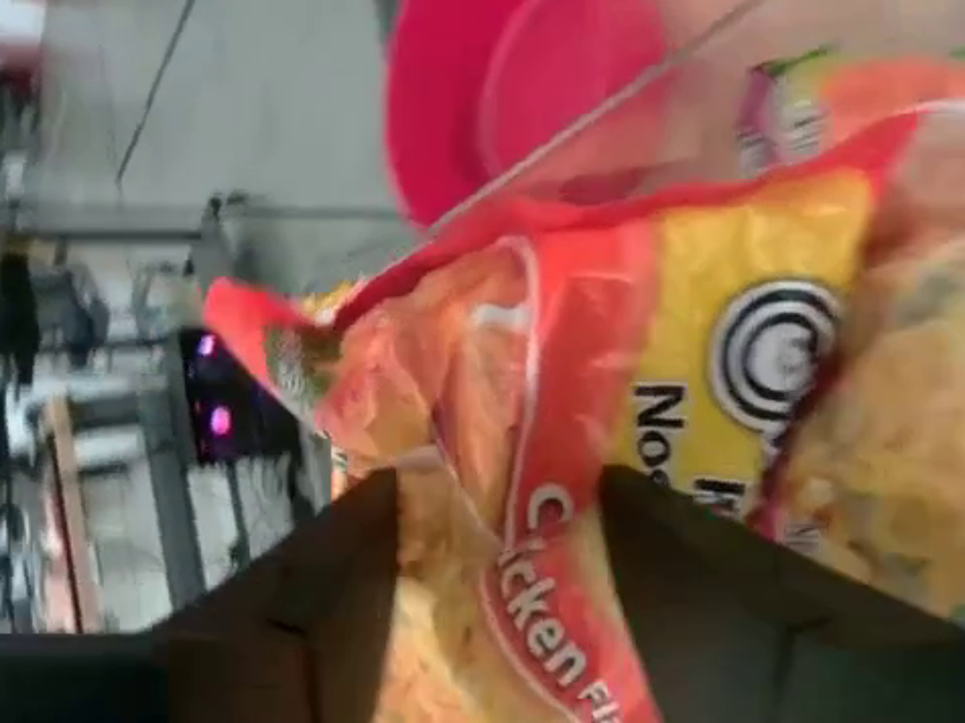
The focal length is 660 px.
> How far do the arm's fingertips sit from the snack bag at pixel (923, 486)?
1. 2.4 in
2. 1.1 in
1. 2.4 in
